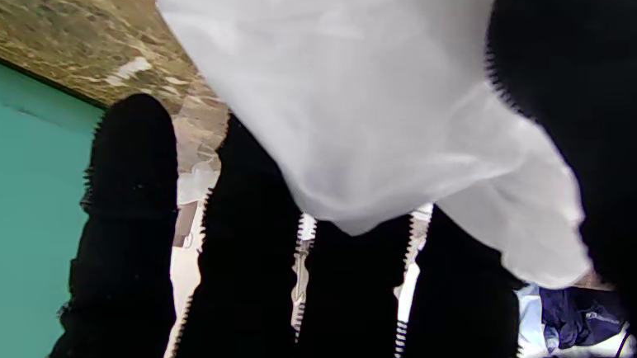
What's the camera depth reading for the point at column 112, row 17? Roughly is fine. Around 13 cm.
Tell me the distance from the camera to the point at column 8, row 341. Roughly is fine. Somewhere near 17 cm.
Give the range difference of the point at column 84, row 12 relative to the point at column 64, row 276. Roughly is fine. Close to -7 cm.
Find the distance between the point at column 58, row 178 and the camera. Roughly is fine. It's 19 cm away.
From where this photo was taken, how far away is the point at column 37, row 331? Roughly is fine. I'd say 18 cm.
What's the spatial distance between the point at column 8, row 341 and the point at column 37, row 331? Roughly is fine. approx 1 cm
